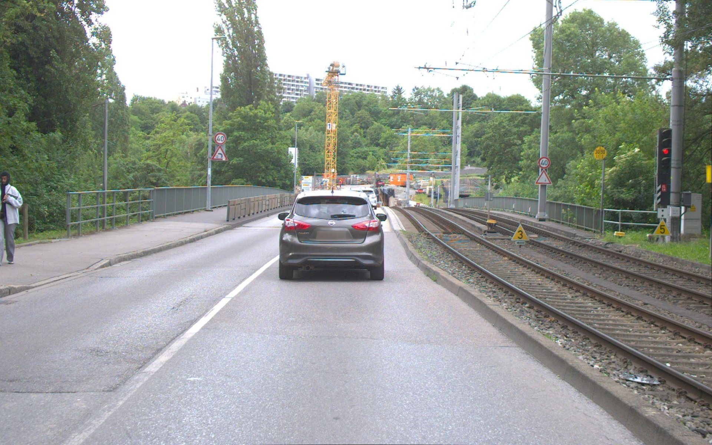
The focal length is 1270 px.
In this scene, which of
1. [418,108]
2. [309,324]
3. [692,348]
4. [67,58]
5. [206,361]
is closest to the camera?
[206,361]

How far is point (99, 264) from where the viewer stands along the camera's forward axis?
2398cm

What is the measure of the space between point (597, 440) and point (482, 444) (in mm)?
715

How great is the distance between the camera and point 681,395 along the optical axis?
38.7 ft

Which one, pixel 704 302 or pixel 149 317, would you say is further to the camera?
pixel 704 302

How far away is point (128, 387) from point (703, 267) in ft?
74.0

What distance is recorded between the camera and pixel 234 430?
8.23 metres

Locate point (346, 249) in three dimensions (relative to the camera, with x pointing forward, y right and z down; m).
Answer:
(20.13, -0.10, 0.49)

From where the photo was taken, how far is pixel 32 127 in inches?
1439

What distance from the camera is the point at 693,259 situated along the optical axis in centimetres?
3178

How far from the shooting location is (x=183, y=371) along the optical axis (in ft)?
35.8

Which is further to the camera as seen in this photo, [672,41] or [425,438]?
[672,41]

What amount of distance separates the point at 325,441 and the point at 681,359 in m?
7.94

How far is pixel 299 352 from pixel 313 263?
26.0 ft

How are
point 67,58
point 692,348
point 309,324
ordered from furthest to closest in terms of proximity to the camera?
point 67,58 > point 692,348 > point 309,324

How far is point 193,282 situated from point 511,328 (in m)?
7.93

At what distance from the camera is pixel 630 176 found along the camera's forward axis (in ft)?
157

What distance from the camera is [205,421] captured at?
8.58 m

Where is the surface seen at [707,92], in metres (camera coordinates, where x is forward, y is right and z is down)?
(43.40, 12.09, -4.27)

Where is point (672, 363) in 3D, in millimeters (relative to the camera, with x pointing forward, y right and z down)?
(14139, 3548, 1614)

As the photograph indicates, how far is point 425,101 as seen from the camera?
62444 millimetres

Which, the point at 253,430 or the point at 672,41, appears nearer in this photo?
the point at 253,430

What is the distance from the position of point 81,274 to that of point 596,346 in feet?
33.9
